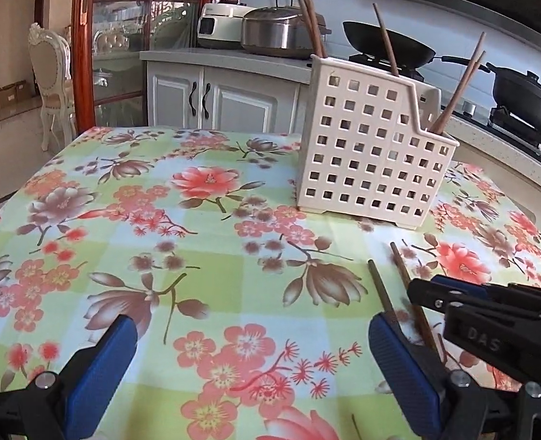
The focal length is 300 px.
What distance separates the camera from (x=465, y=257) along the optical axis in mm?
268

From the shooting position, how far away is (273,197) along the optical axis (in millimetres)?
304

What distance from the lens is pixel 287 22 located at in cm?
83.9

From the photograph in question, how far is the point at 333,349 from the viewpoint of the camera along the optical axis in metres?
0.169

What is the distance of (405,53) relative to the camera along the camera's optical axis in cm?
66.8

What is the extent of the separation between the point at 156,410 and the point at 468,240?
13.77 inches

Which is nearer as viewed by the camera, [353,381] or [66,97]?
[353,381]

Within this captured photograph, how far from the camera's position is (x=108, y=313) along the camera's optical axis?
164 mm

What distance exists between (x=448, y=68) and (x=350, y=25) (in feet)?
1.511

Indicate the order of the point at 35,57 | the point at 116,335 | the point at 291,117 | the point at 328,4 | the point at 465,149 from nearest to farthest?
the point at 116,335, the point at 465,149, the point at 291,117, the point at 328,4, the point at 35,57

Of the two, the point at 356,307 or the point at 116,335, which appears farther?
the point at 356,307

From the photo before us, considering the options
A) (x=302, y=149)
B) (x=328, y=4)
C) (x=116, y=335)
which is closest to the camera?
(x=116, y=335)

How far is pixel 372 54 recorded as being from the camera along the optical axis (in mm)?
737

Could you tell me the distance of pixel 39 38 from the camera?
126.5cm

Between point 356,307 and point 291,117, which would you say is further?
point 291,117

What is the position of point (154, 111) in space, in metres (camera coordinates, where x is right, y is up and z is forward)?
(-0.481, 0.461, 1.133)

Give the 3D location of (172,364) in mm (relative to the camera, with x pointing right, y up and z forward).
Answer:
(-54, -80, 145)

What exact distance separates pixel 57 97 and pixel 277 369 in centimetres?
231.9

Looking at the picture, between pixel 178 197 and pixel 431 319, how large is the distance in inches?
9.83

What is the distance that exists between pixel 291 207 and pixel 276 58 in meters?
0.782

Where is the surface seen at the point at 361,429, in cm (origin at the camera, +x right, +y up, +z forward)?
(5.1, -11.1, 12.6)

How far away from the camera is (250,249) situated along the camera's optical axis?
234 millimetres

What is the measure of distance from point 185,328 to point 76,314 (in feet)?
0.244
